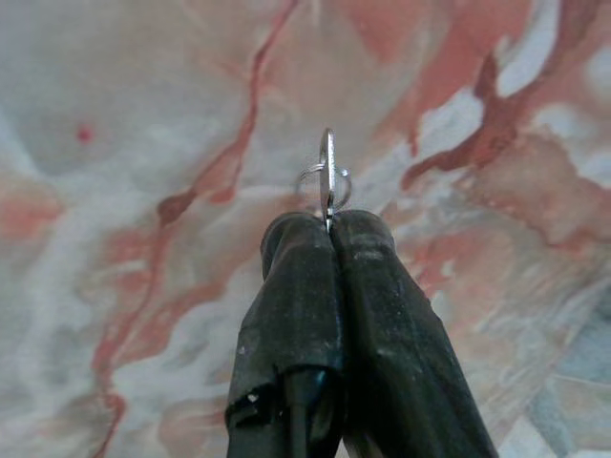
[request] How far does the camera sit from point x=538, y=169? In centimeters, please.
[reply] Around 18.2 centimeters.
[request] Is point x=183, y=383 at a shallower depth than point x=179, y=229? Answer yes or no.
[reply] No.
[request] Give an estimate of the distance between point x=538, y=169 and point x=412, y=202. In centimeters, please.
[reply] 6.9 centimeters
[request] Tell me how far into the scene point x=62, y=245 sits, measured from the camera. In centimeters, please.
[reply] I'd estimate 12.4 centimeters.
